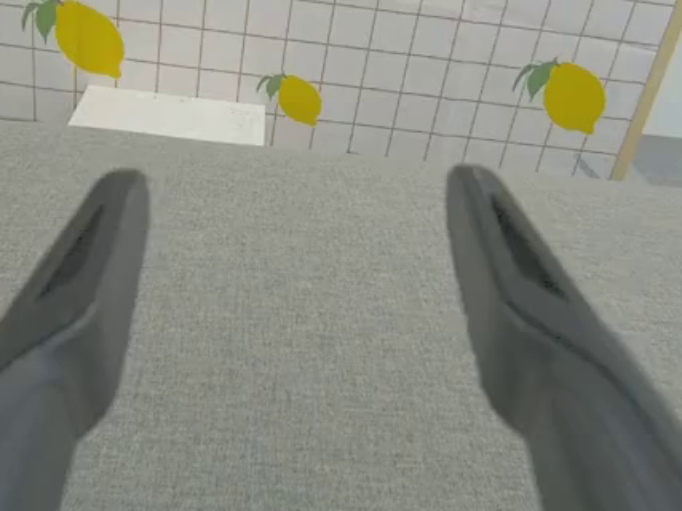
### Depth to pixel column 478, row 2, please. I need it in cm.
88.2 cm

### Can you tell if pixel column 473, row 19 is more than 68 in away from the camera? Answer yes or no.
no

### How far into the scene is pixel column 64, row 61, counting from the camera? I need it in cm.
88.6 cm

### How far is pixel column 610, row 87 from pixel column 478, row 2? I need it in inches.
8.0 in

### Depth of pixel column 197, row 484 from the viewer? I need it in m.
0.247 m

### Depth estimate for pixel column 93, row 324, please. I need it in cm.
8.5 cm

